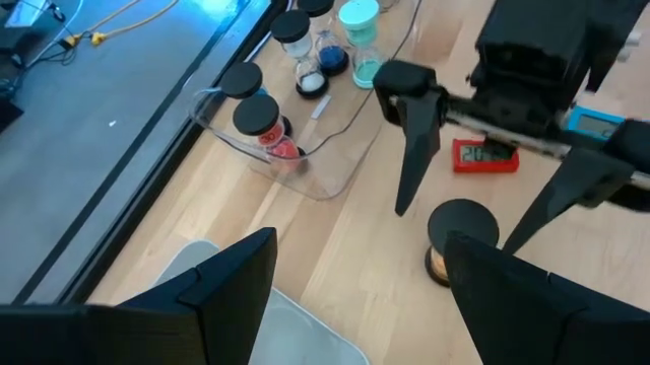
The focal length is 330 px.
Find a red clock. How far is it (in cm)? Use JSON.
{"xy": [474, 160], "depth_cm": 34.0}
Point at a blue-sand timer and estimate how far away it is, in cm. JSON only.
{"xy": [332, 55], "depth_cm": 44.5}
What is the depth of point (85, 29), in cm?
246.5
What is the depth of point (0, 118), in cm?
205.8
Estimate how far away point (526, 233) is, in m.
0.19
